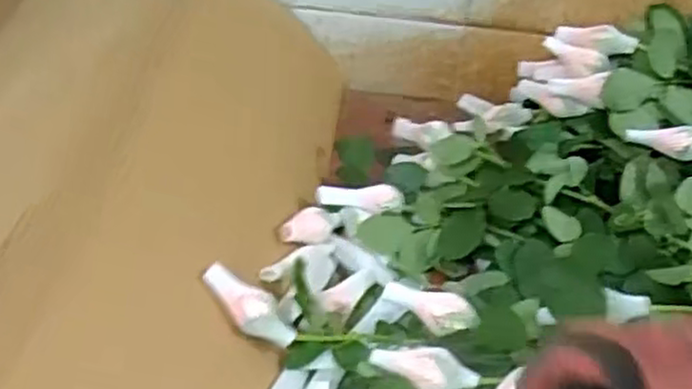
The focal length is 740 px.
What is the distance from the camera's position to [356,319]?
636mm

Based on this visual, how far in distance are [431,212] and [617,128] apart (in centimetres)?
20.4

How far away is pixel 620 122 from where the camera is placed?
2.435 ft

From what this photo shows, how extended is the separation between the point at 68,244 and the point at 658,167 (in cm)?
54.4

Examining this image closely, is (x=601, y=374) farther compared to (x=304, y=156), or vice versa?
(x=304, y=156)

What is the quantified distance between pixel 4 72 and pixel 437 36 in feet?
1.53

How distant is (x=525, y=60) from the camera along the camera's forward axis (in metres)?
0.85

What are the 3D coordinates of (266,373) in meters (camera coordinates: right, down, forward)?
(-0.063, 0.141, 0.583)

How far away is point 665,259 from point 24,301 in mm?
524

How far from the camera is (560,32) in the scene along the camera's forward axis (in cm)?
81.2

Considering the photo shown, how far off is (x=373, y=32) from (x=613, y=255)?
38.5cm

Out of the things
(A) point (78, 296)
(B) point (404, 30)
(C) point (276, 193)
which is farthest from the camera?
(B) point (404, 30)

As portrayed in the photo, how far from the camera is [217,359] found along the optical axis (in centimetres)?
57.3

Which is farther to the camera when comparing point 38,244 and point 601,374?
point 38,244

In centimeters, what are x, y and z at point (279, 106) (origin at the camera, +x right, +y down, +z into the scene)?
(-6.7, -9.0, 75.2)

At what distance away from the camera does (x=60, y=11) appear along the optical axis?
0.79 metres

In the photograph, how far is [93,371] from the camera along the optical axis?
51.9 cm

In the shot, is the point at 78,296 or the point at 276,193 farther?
the point at 276,193

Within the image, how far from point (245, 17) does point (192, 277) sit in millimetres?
324

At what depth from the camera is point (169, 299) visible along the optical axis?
1.909ft

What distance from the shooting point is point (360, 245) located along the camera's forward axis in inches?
27.24

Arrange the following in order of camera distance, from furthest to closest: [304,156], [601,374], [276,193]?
1. [304,156]
2. [276,193]
3. [601,374]

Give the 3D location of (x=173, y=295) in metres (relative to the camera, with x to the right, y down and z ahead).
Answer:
(-0.136, 0.079, 0.586)
